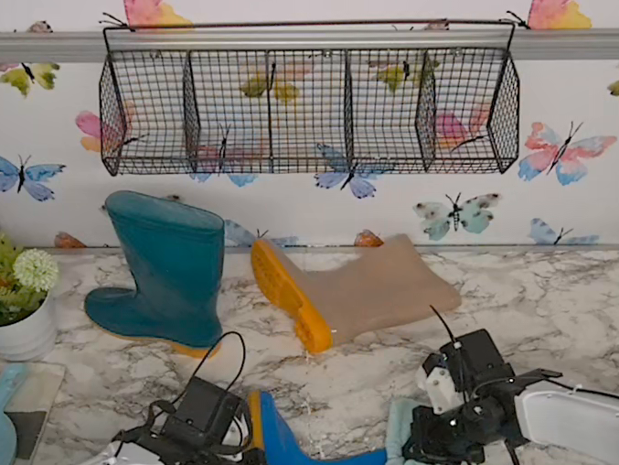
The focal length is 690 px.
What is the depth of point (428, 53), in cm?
94.2
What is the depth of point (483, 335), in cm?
81.0
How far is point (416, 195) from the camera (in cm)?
120.5
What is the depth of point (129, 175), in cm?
96.5
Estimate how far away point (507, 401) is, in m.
0.711
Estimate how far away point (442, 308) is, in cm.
114.3
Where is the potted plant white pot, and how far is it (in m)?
(28, 335), 1.020 m
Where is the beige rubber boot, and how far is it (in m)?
(394, 279), 1.181 m
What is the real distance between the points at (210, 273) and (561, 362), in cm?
56.7
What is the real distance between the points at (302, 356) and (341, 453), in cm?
17.9
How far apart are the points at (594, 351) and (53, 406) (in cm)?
84.5
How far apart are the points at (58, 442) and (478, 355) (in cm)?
60.4
